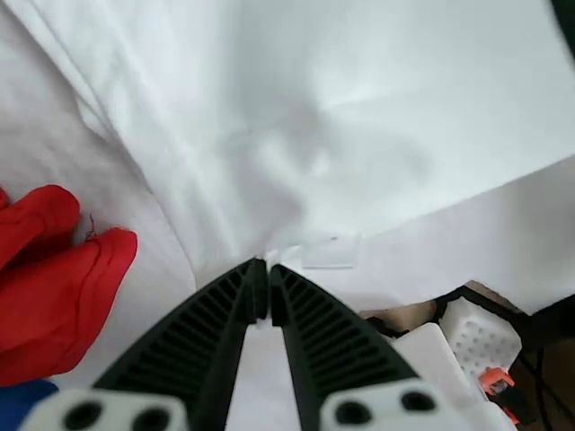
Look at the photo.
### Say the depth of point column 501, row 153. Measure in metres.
Roughly 0.192m from the viewpoint.

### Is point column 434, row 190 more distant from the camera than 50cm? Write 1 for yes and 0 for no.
0

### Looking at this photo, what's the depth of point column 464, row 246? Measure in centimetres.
The camera is 22.3cm from point column 464, row 246.

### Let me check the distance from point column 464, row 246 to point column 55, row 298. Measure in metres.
It comes to 0.199m.

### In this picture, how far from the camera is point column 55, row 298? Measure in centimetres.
Close to 16.0cm.

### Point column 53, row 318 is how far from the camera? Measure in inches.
Around 6.4in.

